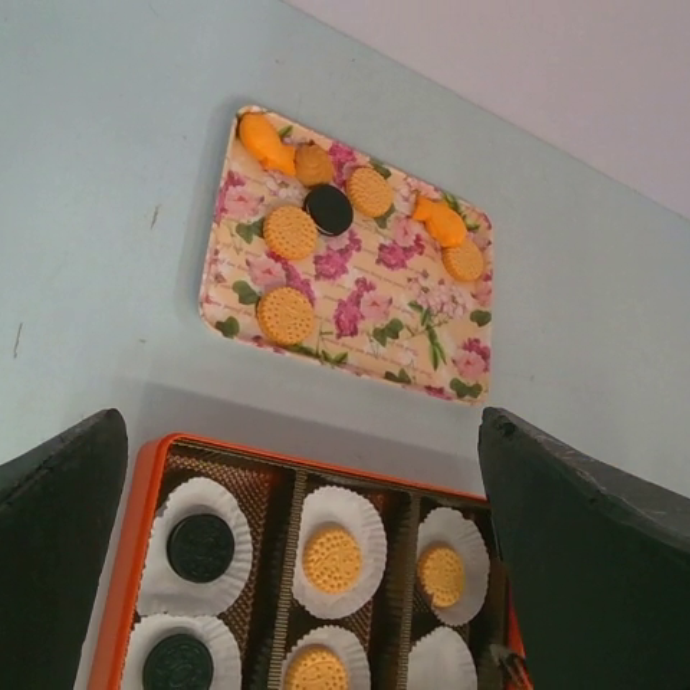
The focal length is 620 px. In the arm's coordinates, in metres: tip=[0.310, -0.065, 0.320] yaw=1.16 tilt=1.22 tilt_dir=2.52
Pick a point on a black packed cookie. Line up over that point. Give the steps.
Black packed cookie: at (200, 546)
Going straight down, the gripper lands at: (80, 490)
Error right in the picture ~ 0.081 m
Error up in the picture ~ -0.038 m
Picture right, in the arm's axes = (cos(yaw), sin(yaw)) = (cos(1.16), sin(1.16)) = (0.399, 0.917)
Picture up, in the arm's axes = (-sin(yaw), cos(yaw)) = (-0.917, 0.399)
Move = error right * picture right + error up * picture up = 0.081 * (0.399, 0.917) + (-0.038) * (-0.917, 0.399) = (0.067, 0.059) m
New position = tip + move = (0.310, -0.065) + (0.067, 0.059) = (0.377, -0.006) m
Length of the move = sqrt(0.067**2 + 0.059**2) = 0.089 m
Lined up before the move (within 0.02 m)? 0.089 >= 0.02, so no
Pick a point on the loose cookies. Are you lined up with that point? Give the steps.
Loose cookies: at (291, 230)
Going straight down, the gripper lands at: (80, 490)
Error right in the picture ~ 0.149 m
Error up in the picture ~ 0.218 m
Picture right, in the arm's axes = (cos(yaw), sin(yaw)) = (cos(1.16), sin(1.16)) = (0.399, 0.917)
Picture up, in the arm's axes = (-sin(yaw), cos(yaw)) = (-0.917, 0.399)
Move = error right * picture right + error up * picture up = 0.149 * (0.399, 0.917) + 0.218 * (-0.917, 0.399) = (-0.140, 0.224) m
New position = tip + move = (0.310, -0.065) + (-0.140, 0.224) = (0.170, 0.159) m
Length of the move = sqrt((-0.140)**2 + 0.224**2) = 0.264 m
Lined up (within 0.02 m)? 0.264 >= 0.02, so no
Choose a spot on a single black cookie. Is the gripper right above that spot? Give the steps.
Single black cookie: at (328, 210)
Going straight down, the gripper lands at: (80, 490)
Error right in the picture ~ 0.186 m
Error up in the picture ~ 0.245 m
Picture right, in the arm's axes = (cos(yaw), sin(yaw)) = (cos(1.16), sin(1.16)) = (0.399, 0.917)
Picture up, in the arm's axes = (-sin(yaw), cos(yaw)) = (-0.917, 0.399)
Move = error right * picture right + error up * picture up = 0.186 * (0.399, 0.917) + 0.245 * (-0.917, 0.399) = (-0.150, 0.268) m
New position = tip + move = (0.310, -0.065) + (-0.150, 0.268) = (0.160, 0.203) m
Length of the move = sqrt((-0.150)**2 + 0.268**2) = 0.307 m
Lined up (within 0.02 m)? 0.307 >= 0.02, so no
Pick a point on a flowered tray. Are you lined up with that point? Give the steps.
Flowered tray: at (385, 324)
Going straight down, the gripper lands at: (80, 490)
Error right in the picture ~ 0.253 m
Error up in the picture ~ 0.153 m
Picture right, in the arm's axes = (cos(yaw), sin(yaw)) = (cos(1.16), sin(1.16)) = (0.399, 0.917)
Picture up, in the arm's axes = (-sin(yaw), cos(yaw)) = (-0.917, 0.399)
Move = error right * picture right + error up * picture up = 0.253 * (0.399, 0.917) + 0.153 * (-0.917, 0.399) = (-0.039, 0.293) m
New position = tip + move = (0.310, -0.065) + (-0.039, 0.293) = (0.271, 0.228) m
Length of the move = sqrt((-0.039)**2 + 0.293**2) = 0.296 m
Lined up (within 0.02 m)? 0.296 >= 0.02, so no
